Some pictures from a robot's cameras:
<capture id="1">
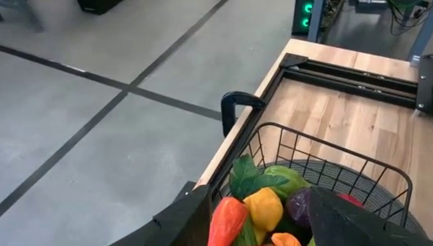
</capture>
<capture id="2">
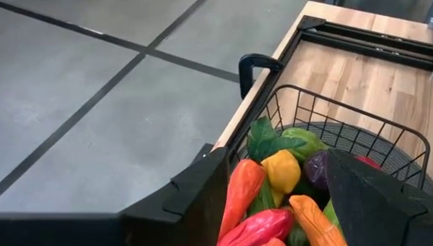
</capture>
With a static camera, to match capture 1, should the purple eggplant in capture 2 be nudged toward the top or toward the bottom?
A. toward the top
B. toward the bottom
B
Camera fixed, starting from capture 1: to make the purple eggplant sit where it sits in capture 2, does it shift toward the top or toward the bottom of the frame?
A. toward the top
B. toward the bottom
A
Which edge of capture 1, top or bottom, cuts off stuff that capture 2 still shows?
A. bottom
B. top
A
